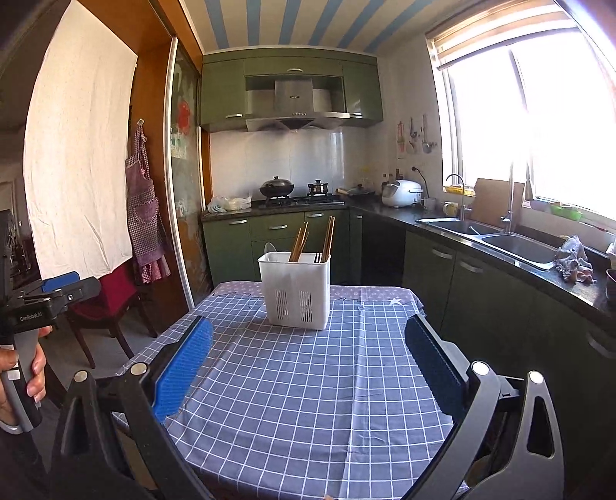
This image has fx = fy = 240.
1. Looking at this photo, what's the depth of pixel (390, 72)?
170.6 centimetres
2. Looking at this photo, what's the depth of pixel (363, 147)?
240.0 centimetres
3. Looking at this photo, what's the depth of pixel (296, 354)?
42.3 centimetres
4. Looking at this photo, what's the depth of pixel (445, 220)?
118.2 centimetres
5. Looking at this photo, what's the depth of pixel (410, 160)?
180.6 centimetres
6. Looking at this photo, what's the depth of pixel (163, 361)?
7.0 centimetres
